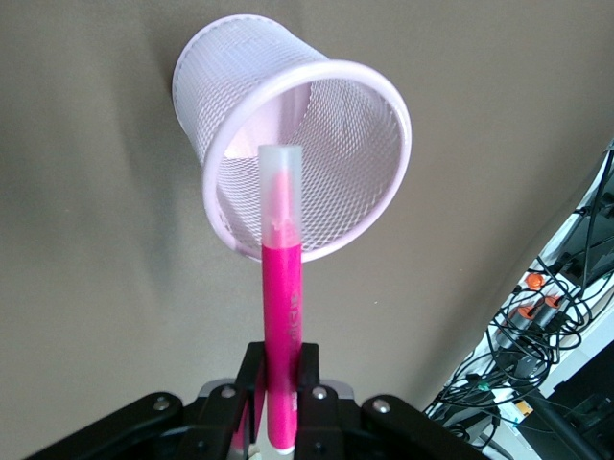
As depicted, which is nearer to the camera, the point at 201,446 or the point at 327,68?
the point at 201,446

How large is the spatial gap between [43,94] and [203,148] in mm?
94

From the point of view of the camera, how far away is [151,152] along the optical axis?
21.3 cm

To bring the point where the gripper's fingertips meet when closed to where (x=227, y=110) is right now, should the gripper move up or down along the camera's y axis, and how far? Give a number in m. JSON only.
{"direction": "up", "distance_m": 0.102}

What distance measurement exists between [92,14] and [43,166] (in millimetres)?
81

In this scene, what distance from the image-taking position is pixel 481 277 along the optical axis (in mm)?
520

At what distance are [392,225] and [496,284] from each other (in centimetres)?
30.2

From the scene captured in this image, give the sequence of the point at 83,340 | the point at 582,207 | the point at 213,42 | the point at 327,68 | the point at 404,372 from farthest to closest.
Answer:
the point at 404,372
the point at 582,207
the point at 83,340
the point at 213,42
the point at 327,68

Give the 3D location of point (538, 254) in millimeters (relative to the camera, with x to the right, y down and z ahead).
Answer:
(348, 35, 560)

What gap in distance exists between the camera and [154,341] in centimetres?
31.2

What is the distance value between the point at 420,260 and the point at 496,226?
111 millimetres

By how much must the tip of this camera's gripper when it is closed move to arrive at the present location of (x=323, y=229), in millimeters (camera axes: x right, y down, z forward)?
(18, -61, 23)

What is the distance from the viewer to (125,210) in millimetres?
227

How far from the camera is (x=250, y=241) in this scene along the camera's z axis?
165mm

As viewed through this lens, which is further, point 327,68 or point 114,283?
point 114,283

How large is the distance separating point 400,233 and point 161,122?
0.246 meters

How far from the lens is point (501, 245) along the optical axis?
48.4 cm

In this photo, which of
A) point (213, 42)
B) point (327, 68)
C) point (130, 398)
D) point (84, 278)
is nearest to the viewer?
point (327, 68)

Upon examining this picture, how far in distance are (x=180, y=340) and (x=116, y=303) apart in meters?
0.077

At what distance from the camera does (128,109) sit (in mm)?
193

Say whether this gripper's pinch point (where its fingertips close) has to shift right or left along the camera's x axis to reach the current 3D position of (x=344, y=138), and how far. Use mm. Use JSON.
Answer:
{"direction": "right", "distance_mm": 30}

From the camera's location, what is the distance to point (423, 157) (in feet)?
1.033

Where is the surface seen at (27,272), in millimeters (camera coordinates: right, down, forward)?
(-172, 25, 225)

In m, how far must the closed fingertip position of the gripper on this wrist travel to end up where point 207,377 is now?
0.253

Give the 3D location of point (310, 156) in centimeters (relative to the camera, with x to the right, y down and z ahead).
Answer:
(0.1, -4.5, 22.2)

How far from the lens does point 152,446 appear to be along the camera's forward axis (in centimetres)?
10.2

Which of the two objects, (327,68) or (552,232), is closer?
(327,68)
